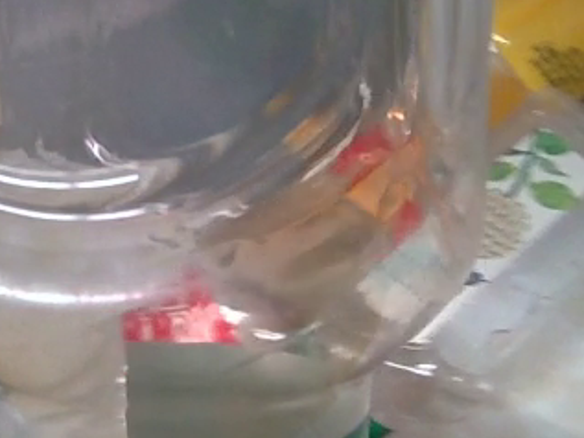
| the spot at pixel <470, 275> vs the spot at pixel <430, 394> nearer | the spot at pixel <470, 275> |
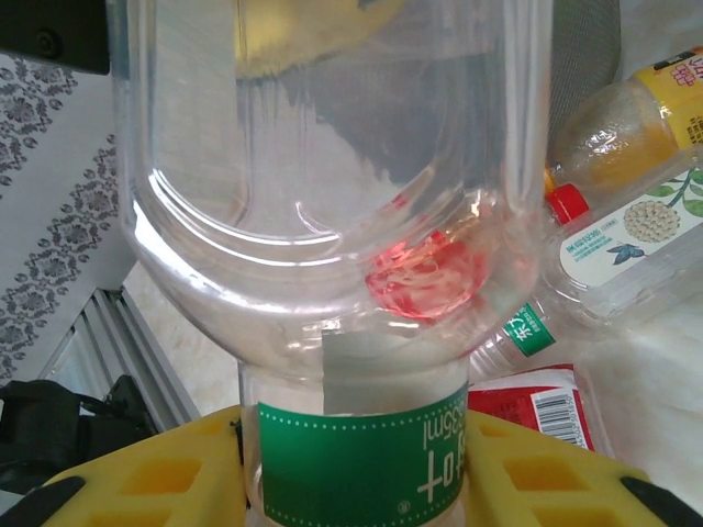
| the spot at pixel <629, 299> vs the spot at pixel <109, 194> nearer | the spot at pixel <629, 299> |
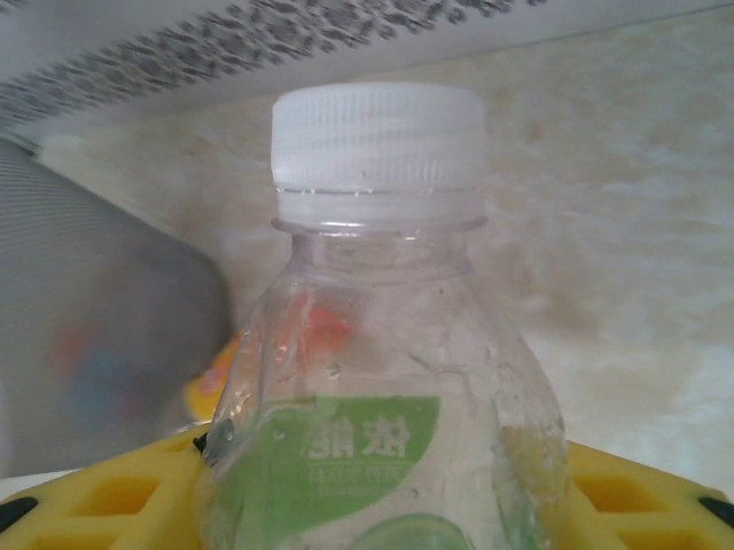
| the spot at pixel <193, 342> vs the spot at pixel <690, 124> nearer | the spot at pixel <690, 124> |
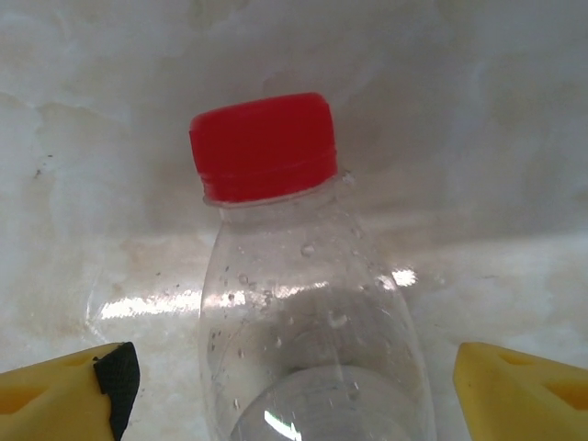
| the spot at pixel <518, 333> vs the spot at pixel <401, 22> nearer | the spot at pixel <401, 22> |
